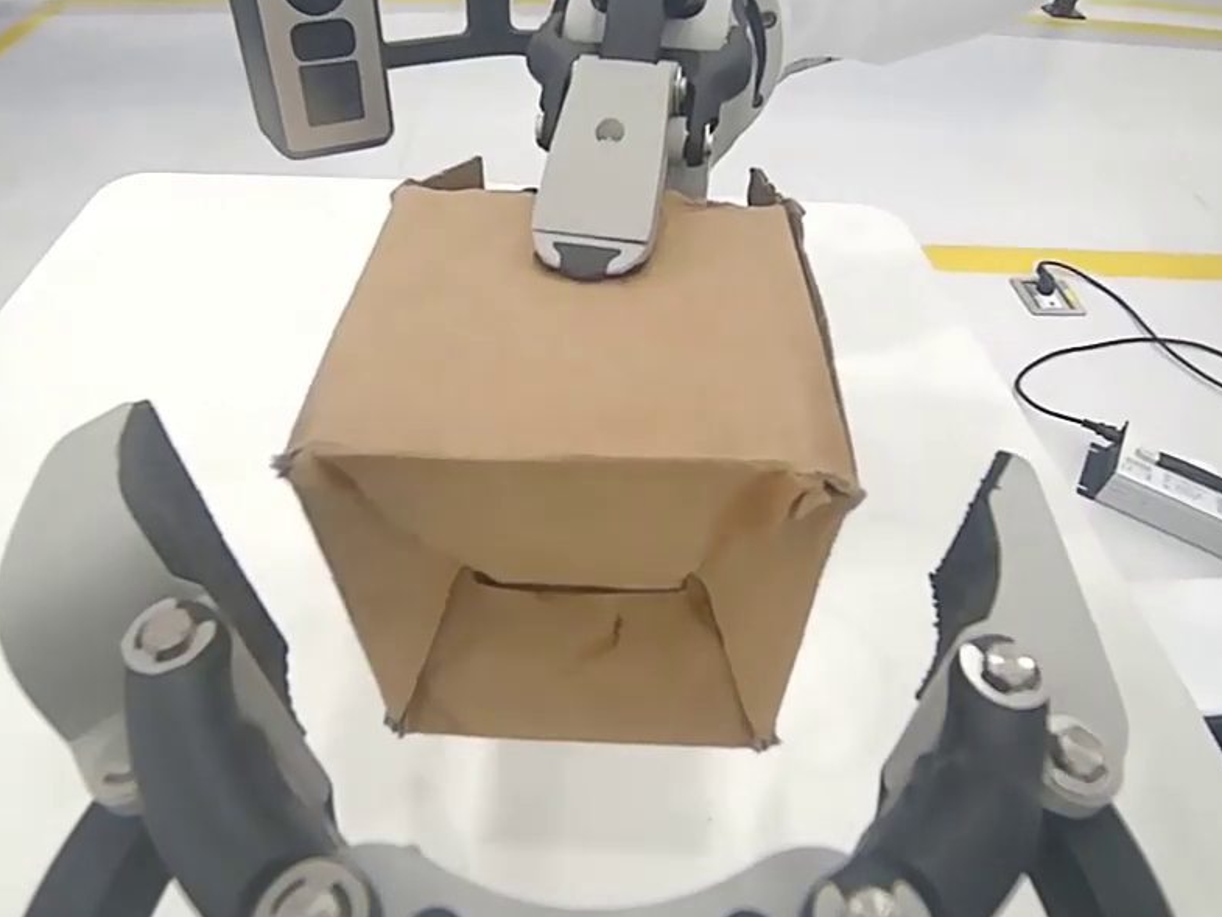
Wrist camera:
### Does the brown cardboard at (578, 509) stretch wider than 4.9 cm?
yes

